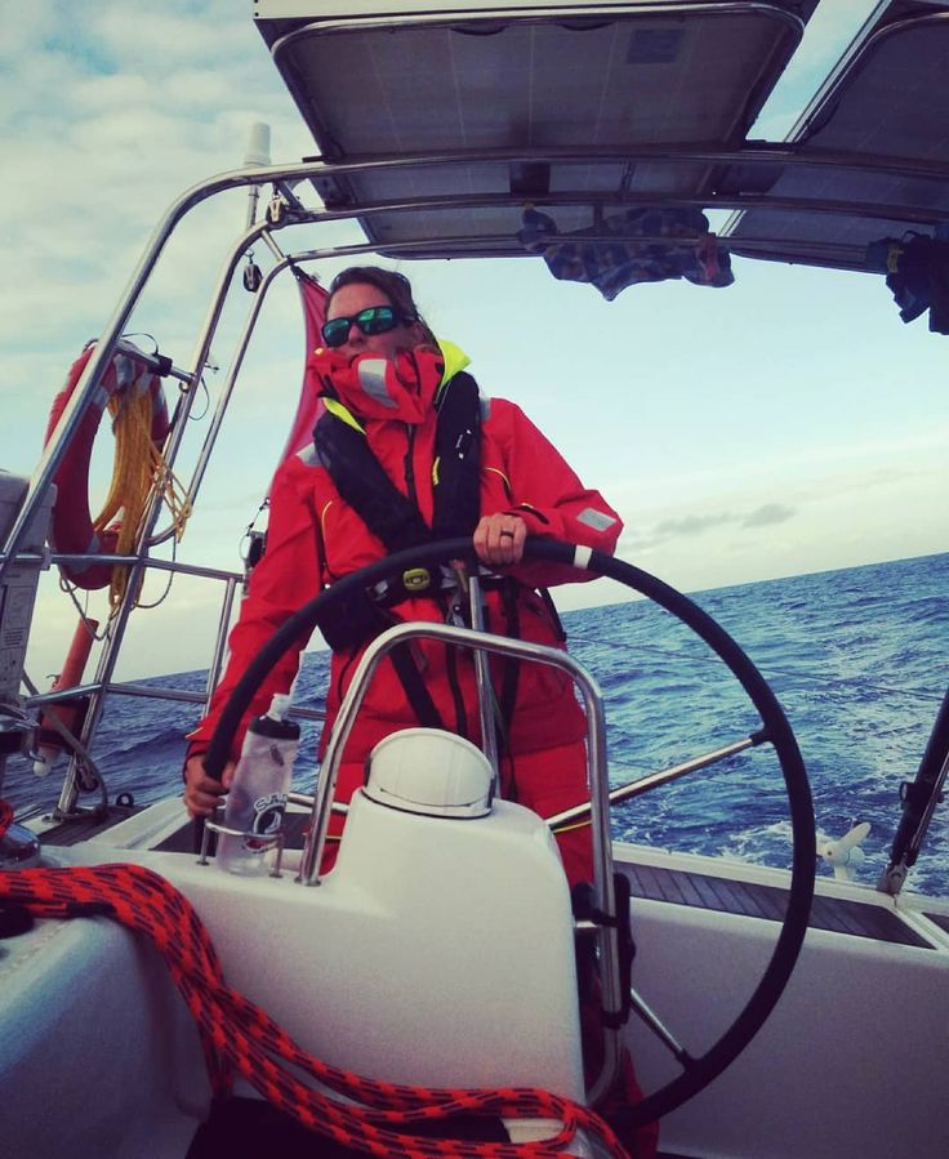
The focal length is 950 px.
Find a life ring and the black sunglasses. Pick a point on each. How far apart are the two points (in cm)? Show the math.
Life ring: at (79, 458), depth ≈ 210.3 cm
Black sunglasses: at (364, 324), depth ≈ 162.1 cm
Difference in the image plane ≈ 70.5 cm
Depth difference = 210.3 - 162.1 = 48.2 cm
Total distance = sqrt(difference in the image plane^2 + depth difference^2) = sqrt(70.5^2 + 48.2^2) = 85.4 cm
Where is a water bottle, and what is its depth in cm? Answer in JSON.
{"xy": [259, 789], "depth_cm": 120.4}
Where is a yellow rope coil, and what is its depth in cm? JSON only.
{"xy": [137, 480], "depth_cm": 224.1}
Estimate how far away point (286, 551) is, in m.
1.56
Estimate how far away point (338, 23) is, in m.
1.34
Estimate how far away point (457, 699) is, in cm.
140.8
